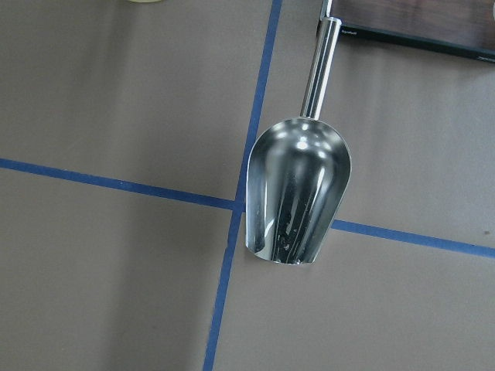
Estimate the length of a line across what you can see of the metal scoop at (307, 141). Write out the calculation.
Actual span: about 7.9 cm
Opposite edges: (270, 127), (349, 157)
Span in the image = sqrt((349 - 270)^2 + (157 - 127)^2) = 85 px
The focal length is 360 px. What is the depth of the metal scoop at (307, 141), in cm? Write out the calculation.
Distance = focal length * actual span / span in the image = 360 * 7.9 / 85 = 33.5 cm
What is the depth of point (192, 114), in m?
0.382
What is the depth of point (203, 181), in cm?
37.7
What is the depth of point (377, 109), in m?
0.378
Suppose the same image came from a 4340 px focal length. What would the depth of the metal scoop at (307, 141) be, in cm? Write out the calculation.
Distance = focal length * actual span / span in the image = 4340 * 7.9 / 85 = 403.4 cm
